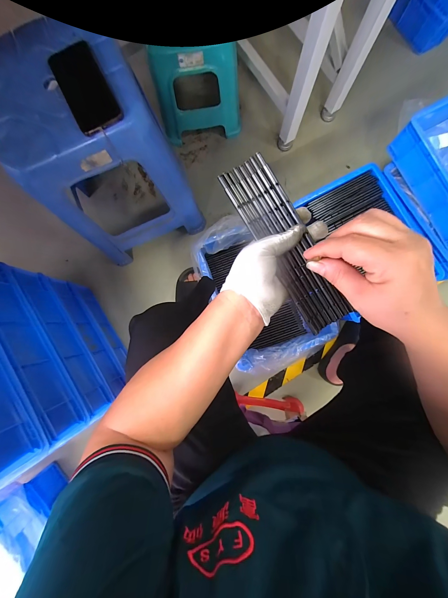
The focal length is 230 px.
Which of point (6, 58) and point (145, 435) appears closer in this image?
point (145, 435)

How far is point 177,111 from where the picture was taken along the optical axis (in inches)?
28.13

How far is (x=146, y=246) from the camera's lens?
2.640 ft

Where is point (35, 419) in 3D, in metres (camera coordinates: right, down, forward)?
(-0.312, 0.198, 0.375)

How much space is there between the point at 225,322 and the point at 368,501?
0.689ft

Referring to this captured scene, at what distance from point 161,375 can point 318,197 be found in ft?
2.310

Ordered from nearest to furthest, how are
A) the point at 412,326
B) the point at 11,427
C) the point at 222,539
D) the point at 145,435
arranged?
the point at 222,539 < the point at 412,326 < the point at 145,435 < the point at 11,427

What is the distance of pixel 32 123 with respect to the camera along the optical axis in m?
0.391

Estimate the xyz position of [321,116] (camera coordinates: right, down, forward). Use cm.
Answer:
(36.3, -68.1, 84.7)

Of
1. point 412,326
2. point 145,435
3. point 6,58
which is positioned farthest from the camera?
point 6,58

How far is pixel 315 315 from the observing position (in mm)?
285

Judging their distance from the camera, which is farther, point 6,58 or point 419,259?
point 6,58

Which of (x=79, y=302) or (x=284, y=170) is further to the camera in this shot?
(x=284, y=170)

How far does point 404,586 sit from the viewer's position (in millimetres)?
145

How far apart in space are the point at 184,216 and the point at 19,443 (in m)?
0.604

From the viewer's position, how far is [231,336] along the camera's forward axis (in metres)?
0.241

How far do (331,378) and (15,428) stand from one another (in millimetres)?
711

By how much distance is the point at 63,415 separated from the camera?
1.385 feet

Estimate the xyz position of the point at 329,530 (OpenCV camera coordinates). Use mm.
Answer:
(78, 172, 169)

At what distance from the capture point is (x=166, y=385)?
0.239m

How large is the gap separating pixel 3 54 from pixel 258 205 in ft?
1.809

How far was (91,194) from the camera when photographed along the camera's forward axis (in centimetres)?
80.3

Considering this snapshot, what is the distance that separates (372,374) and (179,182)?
1.953ft
